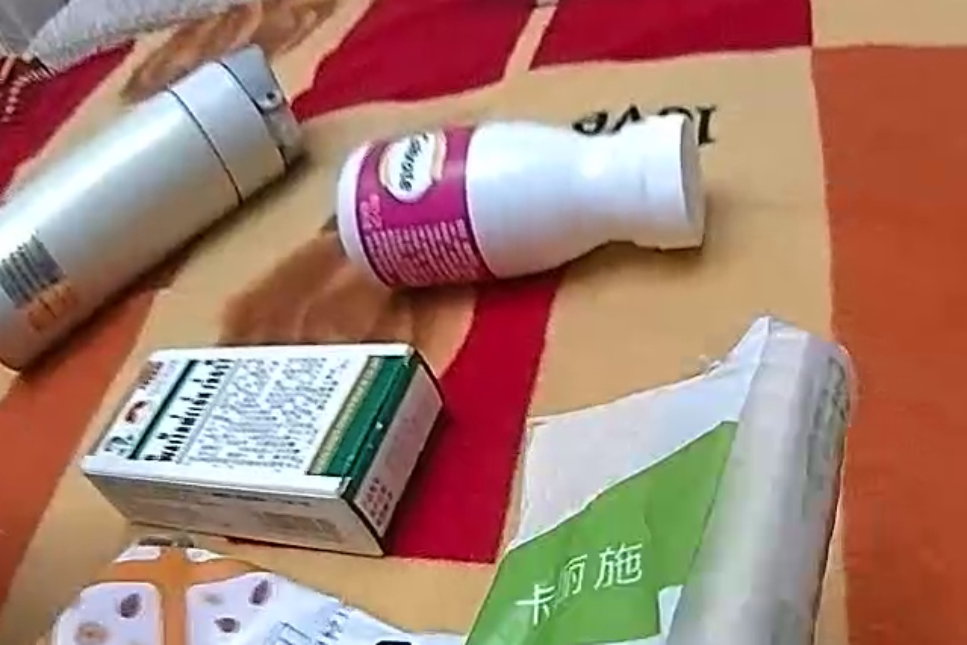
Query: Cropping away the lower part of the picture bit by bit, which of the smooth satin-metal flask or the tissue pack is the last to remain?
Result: The smooth satin-metal flask.
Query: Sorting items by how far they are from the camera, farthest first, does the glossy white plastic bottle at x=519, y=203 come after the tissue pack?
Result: No.
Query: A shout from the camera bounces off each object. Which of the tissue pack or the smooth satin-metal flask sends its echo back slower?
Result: The smooth satin-metal flask.
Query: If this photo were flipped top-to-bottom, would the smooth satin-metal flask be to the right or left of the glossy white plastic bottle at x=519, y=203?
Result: Left.
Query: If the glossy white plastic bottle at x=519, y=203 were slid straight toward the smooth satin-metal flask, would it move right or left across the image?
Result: Left.
